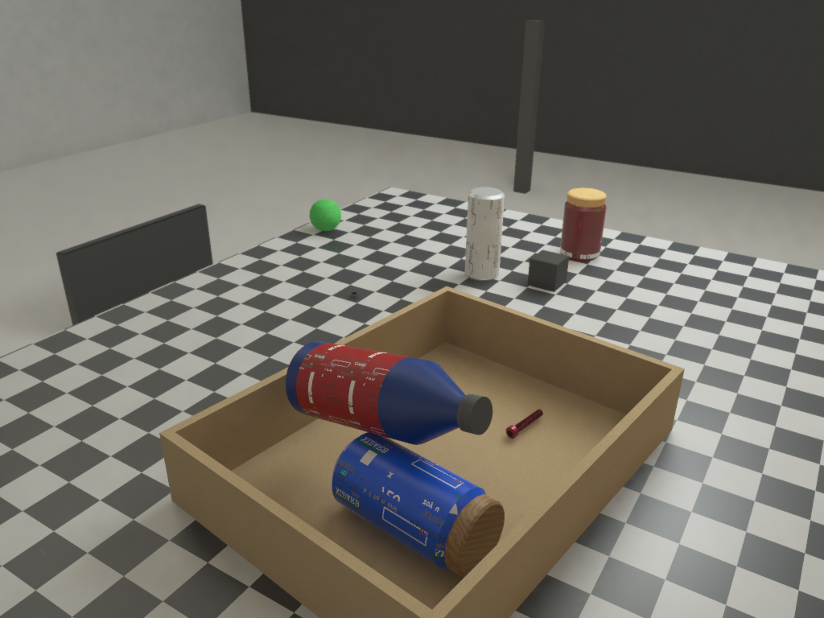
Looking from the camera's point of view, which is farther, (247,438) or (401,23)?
(401,23)

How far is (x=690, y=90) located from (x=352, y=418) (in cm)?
374.0

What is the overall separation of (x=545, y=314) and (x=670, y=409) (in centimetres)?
29.3

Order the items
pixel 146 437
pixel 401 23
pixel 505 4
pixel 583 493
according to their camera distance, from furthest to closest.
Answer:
pixel 401 23
pixel 505 4
pixel 146 437
pixel 583 493

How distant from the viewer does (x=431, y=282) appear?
3.509 ft

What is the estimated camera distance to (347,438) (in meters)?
0.715

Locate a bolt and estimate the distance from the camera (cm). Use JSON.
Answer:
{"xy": [523, 424], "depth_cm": 72.4}

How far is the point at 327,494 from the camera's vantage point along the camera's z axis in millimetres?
640

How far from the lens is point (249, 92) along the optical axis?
17.424ft

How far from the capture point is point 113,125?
14.350ft

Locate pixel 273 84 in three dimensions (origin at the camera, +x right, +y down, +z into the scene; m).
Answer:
(-1.010, -1.640, 5.164)

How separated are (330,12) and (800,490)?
466.2cm

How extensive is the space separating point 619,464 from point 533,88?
296.6cm

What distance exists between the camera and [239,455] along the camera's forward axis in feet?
2.200

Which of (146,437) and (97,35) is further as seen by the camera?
(97,35)

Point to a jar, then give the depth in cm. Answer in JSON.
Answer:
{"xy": [583, 224], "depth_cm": 111.3}

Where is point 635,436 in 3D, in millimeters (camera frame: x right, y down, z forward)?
(203, 116, 640)

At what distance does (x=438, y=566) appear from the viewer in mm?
565

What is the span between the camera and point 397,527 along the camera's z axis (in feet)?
1.817
